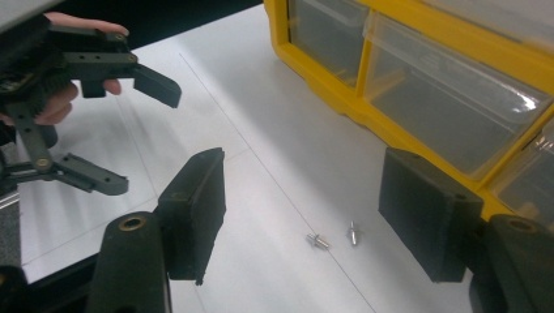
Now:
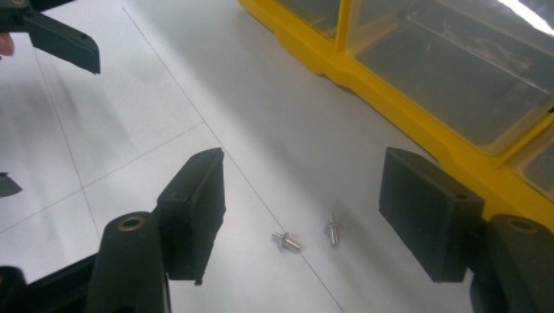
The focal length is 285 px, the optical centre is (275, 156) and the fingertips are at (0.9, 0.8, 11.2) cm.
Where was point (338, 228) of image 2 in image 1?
[357, 233]
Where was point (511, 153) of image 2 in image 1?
[488, 178]
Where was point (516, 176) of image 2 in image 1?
[493, 197]
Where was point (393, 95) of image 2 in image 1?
[401, 132]
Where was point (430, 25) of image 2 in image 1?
[430, 79]
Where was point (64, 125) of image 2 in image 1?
[139, 147]
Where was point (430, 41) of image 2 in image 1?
[429, 91]
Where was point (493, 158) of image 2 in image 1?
[475, 182]
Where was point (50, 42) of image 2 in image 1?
[147, 85]
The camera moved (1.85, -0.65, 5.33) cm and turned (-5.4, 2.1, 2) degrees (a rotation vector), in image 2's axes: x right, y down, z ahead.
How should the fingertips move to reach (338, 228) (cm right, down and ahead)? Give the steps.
Same point in image 1: (357, 233)
Lens distortion: small
Without the rotation = (357, 233) rotated by (5.4, -2.1, -2) degrees = (346, 202)
Shift in y = 202 − 228 = -26 px
Pixels from centre = 202 − 156 = 46 px
Depth = (focal length × move down − pixels from centre × move ahead) / shift = (285 × (-0.65) − 46 × 5.33) / (-26) = (-185.25 − 245.18) / (-26) = -430.43 / (-26) = 16.6 cm
Right of the camera = (x − centre x) × depth / focal length = (338 − 275) × 16.6 / 285 = 3.7 cm
Down from the camera = (y − centre y) × depth / focal length = (228 − 156) × 16.6 / 285 = 4.2 cm
From the fingertips = (right, down, depth) − fingertips = (3.7, 4.2, 16.6) − (0.9, 0.8, 11.2) = (2.8, 3.4, 5.4) cm
Between the fingers? no
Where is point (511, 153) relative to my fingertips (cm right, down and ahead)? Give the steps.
Same point in image 1: (488, 178)
Lens distortion: small
Without the rotation = (488, 178) rotated by (5.4, -2.1, -2) degrees = (472, 144)
Shift in x = 472 − 511 = -39 px
Pixels from centre = 472 − 275 = 197 px
Depth = (focal length × move right − pixels from centre × move ahead) / shift = (285 × 1.85 − 197 × 5.33) / (-39) = (527.25 − 1050.01) / (-39) = -522.76 / (-39) = 13.4 cm
Right of the camera ≈ 11.3 cm
Down from the camera ≈ -0.2 cm
From the fingertips = (right, down, depth) − fingertips = (11.3, -0.2, 13.4) − (0.9, 0.8, 11.2) = (10.4, -1.0, 2.2) cm
Between the fingers? no
